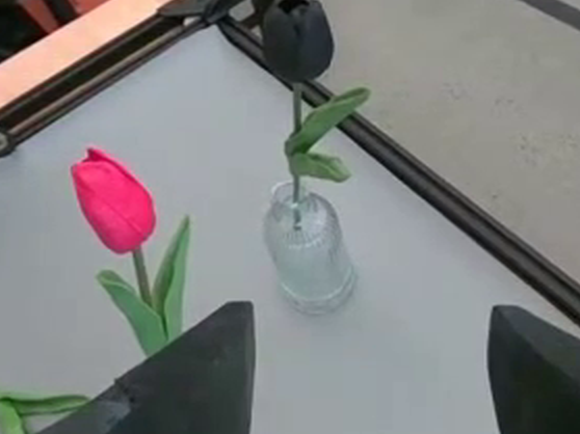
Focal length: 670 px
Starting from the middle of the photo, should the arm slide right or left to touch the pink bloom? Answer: left
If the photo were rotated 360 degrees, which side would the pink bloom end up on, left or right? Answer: left
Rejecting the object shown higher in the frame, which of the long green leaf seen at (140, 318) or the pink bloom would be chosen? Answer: the long green leaf
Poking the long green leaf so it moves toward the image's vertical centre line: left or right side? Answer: left
